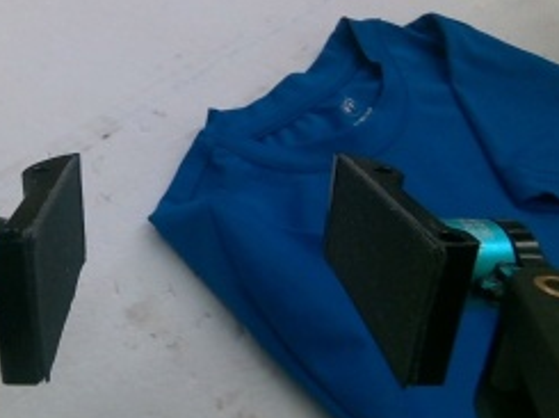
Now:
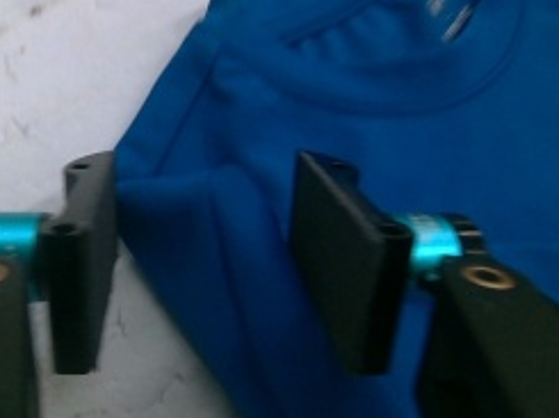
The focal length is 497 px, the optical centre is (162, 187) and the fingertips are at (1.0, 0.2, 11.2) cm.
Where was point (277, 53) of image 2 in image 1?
[250, 143]
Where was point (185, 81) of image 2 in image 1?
[196, 162]
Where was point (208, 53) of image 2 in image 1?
[208, 146]
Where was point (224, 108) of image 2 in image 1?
[220, 175]
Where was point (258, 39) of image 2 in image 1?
[238, 137]
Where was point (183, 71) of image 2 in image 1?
[194, 156]
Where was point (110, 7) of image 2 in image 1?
[149, 130]
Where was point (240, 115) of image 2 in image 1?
[230, 178]
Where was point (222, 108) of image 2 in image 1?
[219, 175]
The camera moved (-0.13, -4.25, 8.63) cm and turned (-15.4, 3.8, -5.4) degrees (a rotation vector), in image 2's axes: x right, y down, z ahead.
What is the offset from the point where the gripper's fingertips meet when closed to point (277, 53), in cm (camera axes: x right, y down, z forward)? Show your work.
In image 1: (250, 143)
Lens distortion: small
With the camera's turn undone = (250, 143) rotated by (15.4, -3.8, 5.4) degrees = (231, 11)
Parallax in x = 231 − 277 = -46 px
Pixels from centre = 231 − 162 = 69 px
Depth = (focal length × move right − pixels from centre × move ahead) ÷ parallax = (497 × (-0.13) − 69 × 8.63) ÷ (-46) = (-64.61 − 595.47) ÷ (-46) = -660.08 ÷ (-46) = 14.3 cm
Right of the camera = (x − centre x) × depth ÷ focal length = (277 − 162) × 14.3 ÷ 497 = 3.3 cm
Down from the camera = (y − centre y) × depth ÷ focal length = (53 − 187) × 14.3 ÷ 497 = -3.9 cm
Offset = (right, down, depth) − fingertips = (3.3, -3.9, 14.3) − (1.0, 0.2, 11.2) = (2.3, -4.1, 3.1) cm
Between the fingers? no
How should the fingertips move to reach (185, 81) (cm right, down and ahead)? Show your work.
In image 1: (196, 162)
Lens distortion: small
With the camera's turn undone = (196, 162) rotated by (15.4, -3.8, 5.4) degrees = (173, 25)
Parallax in y = 25 − 81 = -56 px
Pixels from centre = 25 − 187 = -162 px
Depth = (focal length × move down − pixels from centre × move ahead) ÷ parallax = (497 × (-4.25) − (-162) × 8.63) ÷ (-56) = (-2112.25 − (-1398.06)) ÷ (-56) = -714.19 ÷ (-56) = 12.8 cm
Right of the camera = (x − centre x) × depth ÷ focal length = (185 − 162) × 12.8 ÷ 497 = 0.6 cm
Down from the camera = (y − centre y) × depth ÷ focal length = (81 − 187) × 12.8 ÷ 497 = -2.7 cm
Offset = (right, down, depth) − fingertips = (0.6, -2.7, 12.8) − (1.0, 0.2, 11.2) = (-0.4, -2.9, 1.6) cm
Between the fingers? no
